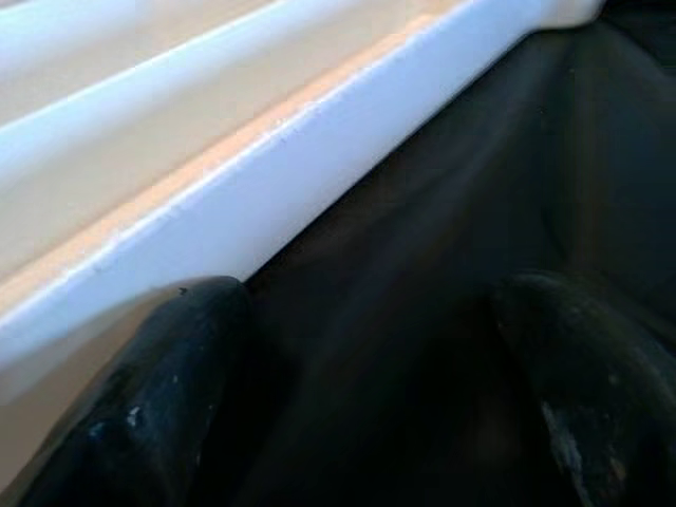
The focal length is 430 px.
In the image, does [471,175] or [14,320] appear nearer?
[14,320]

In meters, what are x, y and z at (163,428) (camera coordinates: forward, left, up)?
(0.062, 0.025, -0.026)

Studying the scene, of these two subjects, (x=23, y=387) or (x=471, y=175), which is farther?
(x=471, y=175)

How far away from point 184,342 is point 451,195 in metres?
0.089

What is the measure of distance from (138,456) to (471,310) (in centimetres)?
7.6

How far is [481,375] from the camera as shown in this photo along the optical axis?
0.094 metres

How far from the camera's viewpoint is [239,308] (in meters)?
0.090

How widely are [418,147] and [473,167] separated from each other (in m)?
0.019

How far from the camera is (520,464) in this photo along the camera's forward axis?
82mm

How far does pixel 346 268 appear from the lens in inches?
4.40

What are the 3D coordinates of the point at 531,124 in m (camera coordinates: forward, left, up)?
(0.154, -0.069, 0.045)

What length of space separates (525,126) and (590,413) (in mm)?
114

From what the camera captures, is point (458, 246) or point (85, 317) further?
point (458, 246)

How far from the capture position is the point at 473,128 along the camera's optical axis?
15.0cm

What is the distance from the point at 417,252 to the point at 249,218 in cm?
4.5

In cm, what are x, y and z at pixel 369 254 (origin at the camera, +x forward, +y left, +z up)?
(11.4, -0.8, -0.1)

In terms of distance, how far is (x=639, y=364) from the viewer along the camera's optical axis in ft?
0.198

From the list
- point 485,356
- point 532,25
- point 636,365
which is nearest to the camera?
point 636,365

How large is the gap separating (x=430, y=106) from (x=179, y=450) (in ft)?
0.411

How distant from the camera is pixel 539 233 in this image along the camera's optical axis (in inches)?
4.71

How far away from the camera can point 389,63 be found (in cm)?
11.0

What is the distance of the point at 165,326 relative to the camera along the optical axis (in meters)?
0.072

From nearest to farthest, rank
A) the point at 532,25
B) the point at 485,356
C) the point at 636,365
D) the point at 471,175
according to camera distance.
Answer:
the point at 636,365, the point at 485,356, the point at 471,175, the point at 532,25
